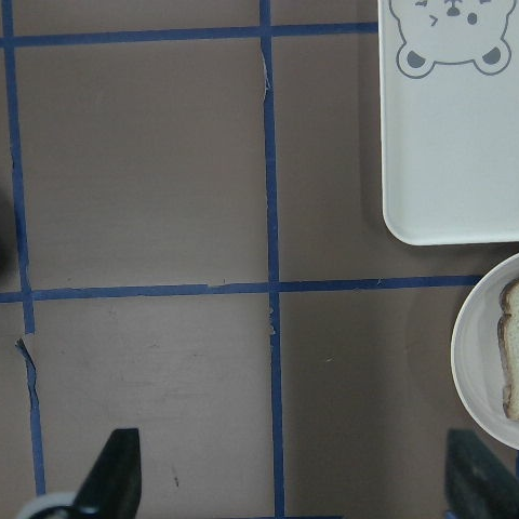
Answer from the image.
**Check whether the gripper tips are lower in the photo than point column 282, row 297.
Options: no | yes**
yes

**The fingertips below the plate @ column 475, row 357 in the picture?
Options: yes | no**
yes

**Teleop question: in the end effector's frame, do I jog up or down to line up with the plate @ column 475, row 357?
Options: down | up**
down

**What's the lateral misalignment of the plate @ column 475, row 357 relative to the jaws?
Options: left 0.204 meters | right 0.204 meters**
right 0.204 meters

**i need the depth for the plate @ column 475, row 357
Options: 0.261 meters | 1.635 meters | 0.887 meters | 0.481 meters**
0.481 meters

